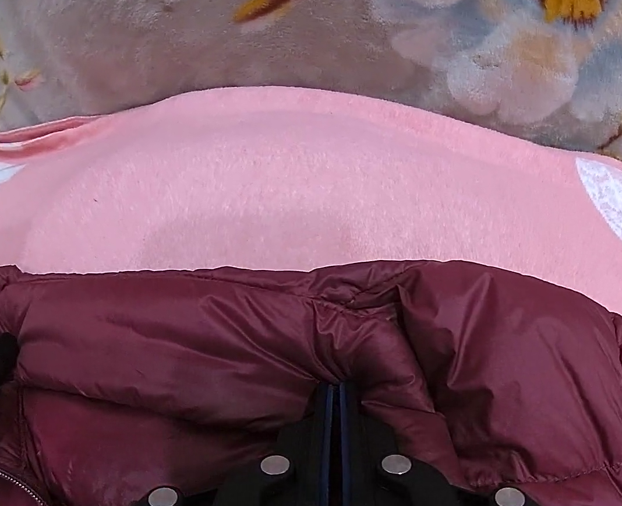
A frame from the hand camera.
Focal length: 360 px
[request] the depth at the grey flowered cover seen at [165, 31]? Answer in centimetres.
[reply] About 21.7 cm.
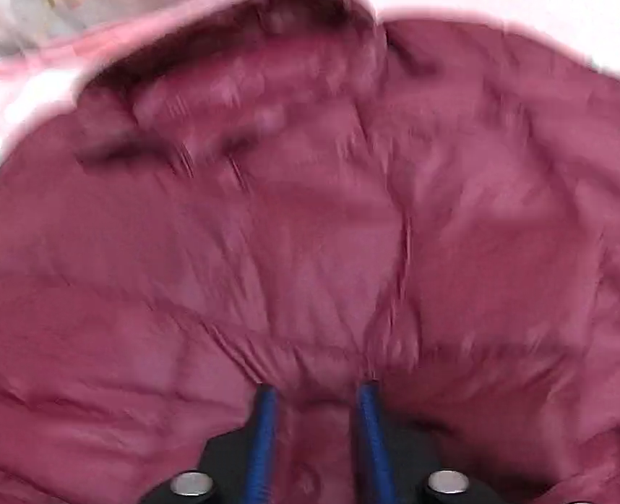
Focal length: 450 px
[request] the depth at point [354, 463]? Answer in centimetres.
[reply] About 11.4 cm.
